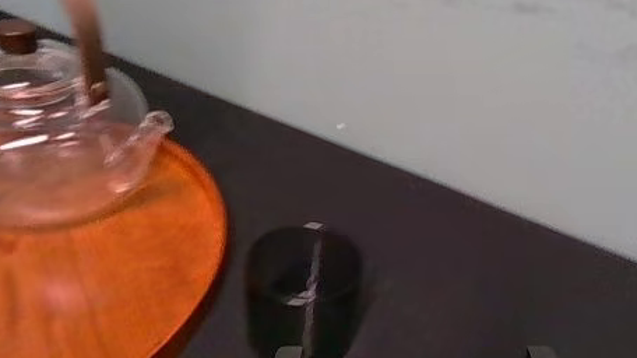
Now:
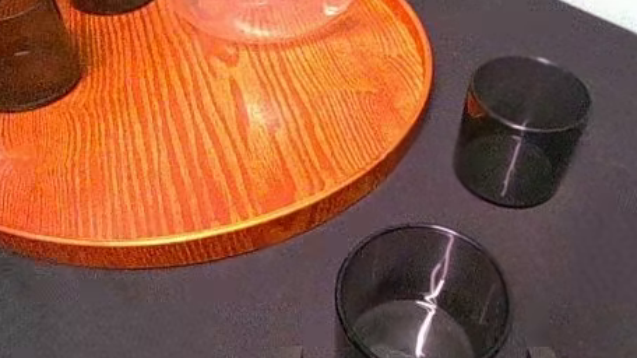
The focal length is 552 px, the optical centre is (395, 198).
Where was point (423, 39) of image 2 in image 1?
[220, 205]
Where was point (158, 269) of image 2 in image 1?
out of view
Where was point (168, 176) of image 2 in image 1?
out of view
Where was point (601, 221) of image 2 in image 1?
out of view
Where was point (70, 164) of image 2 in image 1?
out of view
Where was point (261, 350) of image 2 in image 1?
out of view
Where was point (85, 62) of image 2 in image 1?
out of view
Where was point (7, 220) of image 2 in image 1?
out of view
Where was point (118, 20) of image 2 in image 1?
out of view
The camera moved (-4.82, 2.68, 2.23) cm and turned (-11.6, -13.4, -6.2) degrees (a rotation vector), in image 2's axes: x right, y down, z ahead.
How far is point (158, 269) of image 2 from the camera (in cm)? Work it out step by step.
In image 1: out of view, so can't triangulate
Depth ≈ 26.5 cm
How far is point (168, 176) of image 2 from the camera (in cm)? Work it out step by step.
In image 1: out of view, so can't triangulate
Depth ≈ 30.0 cm
